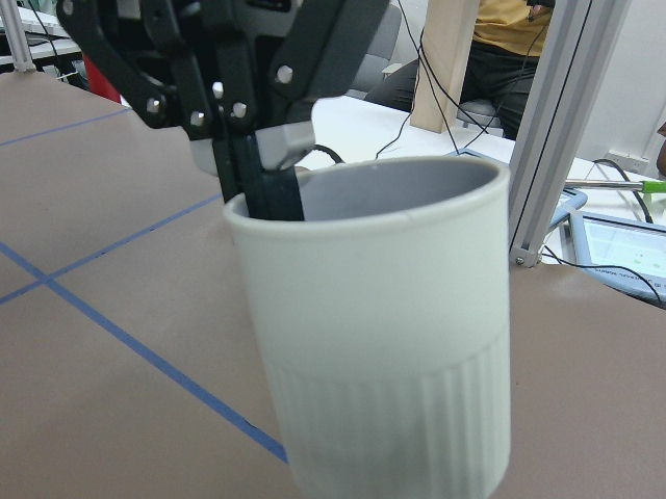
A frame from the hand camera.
The depth offset of point 5,307 relative to point 199,401 is 8.1 cm.
Of point 552,297 and point 628,479, the shallower in depth is point 628,479.
The distance of point 79,280 from point 552,297 is about 53.5 cm.
The estimated distance from point 158,276 to point 199,401 is 19.0 cm.
Of point 551,429 and point 79,280, the camera is farther from point 79,280.
As far as I can tell, point 158,276 is 54.8 cm from the camera.
Point 551,429 lies at a distance from point 628,479 of about 6.3 cm.
